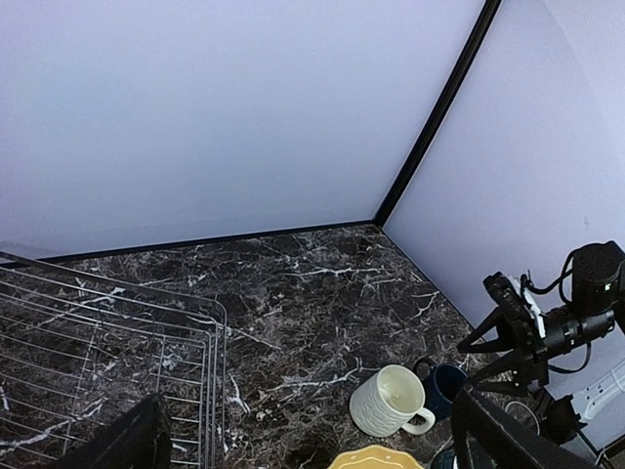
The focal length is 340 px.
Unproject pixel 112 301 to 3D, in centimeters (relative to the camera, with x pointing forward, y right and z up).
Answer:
(49.2, -32.1, -11.0)

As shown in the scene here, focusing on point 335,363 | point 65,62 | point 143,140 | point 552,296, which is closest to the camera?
point 65,62

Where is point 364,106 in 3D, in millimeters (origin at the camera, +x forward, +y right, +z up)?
(723, 138, 297)

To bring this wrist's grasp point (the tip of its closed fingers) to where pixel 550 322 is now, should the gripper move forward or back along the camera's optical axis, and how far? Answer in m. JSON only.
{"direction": "forward", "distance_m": 0.210}

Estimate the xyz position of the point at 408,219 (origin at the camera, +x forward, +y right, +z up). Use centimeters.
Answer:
(101.4, 32.6, 5.1)

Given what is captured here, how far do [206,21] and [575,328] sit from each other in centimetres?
64.2

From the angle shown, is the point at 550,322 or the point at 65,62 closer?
the point at 550,322

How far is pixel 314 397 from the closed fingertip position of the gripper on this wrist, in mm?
454

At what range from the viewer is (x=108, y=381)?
389 millimetres

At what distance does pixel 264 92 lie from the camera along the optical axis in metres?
0.566

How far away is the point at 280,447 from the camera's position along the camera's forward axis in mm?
410

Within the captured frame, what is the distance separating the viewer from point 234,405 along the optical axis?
441 mm

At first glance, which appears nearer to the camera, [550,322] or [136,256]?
[550,322]

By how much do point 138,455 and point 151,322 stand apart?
475mm

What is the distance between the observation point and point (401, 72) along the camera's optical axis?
712mm

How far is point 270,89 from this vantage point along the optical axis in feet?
1.870

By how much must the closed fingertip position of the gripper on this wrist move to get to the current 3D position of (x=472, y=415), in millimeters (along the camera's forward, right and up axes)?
(-14, 45, 3)

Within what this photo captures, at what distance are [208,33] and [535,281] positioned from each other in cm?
88.6

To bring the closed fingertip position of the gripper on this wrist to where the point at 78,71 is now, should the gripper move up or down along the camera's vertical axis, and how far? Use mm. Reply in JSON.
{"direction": "up", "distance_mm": 287}

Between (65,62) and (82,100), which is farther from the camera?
(82,100)

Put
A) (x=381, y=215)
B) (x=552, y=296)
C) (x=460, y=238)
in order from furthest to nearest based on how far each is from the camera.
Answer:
(x=381, y=215)
(x=460, y=238)
(x=552, y=296)

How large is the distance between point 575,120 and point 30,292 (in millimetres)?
1168

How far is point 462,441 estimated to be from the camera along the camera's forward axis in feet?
0.268

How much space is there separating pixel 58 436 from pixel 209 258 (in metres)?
0.440

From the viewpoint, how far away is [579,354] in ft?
1.959

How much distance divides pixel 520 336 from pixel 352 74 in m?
0.579

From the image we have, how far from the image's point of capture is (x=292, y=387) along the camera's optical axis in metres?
0.498
